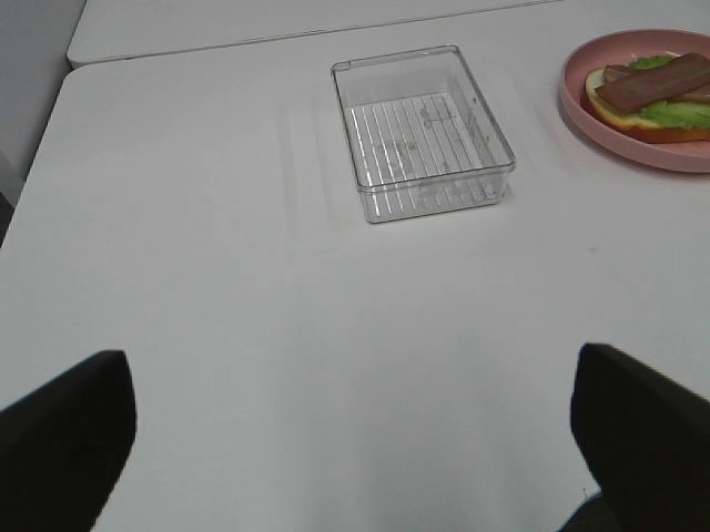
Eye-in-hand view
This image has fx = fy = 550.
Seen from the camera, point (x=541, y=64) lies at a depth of 0.621 m.
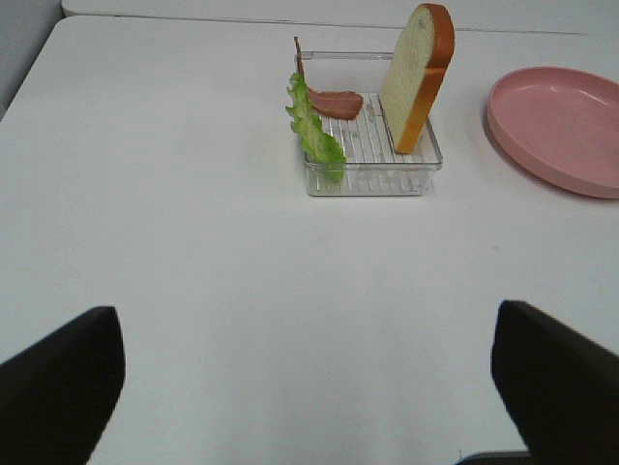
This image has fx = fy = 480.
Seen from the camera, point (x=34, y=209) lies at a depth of 0.447 m.
